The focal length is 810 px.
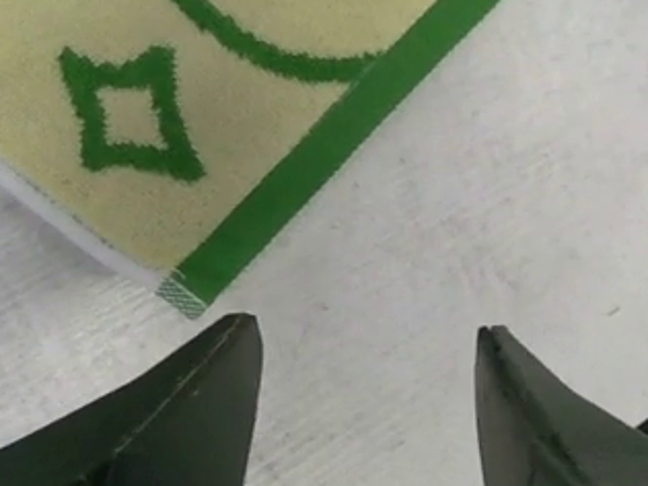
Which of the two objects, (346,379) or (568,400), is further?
(346,379)

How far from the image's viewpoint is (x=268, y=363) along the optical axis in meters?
0.26

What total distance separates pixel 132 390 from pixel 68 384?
139 mm

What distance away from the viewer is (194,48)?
227 mm

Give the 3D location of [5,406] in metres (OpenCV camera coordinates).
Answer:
(-0.088, 0.046, 0.232)

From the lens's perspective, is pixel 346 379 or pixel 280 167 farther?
pixel 346 379

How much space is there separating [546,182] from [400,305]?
0.225ft

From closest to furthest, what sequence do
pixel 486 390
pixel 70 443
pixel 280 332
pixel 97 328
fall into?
pixel 70 443, pixel 486 390, pixel 97 328, pixel 280 332

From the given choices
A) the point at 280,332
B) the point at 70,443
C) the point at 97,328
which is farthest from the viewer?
the point at 280,332

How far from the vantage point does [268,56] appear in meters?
0.23

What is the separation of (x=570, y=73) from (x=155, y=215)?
14.8 cm

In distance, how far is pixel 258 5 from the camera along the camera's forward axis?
0.23 meters

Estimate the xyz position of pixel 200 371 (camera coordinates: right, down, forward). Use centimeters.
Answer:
(-1.7, 1.8, 11.5)

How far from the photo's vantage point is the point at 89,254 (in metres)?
0.23

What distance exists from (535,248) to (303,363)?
94 millimetres

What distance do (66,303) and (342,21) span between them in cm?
11.3

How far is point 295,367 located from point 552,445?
18.1cm

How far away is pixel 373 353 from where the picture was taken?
27.2cm

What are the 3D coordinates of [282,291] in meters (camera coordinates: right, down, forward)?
(-0.012, 0.015, 0.255)

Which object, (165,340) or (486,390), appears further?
(165,340)

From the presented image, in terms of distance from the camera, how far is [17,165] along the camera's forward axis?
21.8 cm

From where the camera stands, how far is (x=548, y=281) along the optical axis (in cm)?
29.2

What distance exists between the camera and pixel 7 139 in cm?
21.5
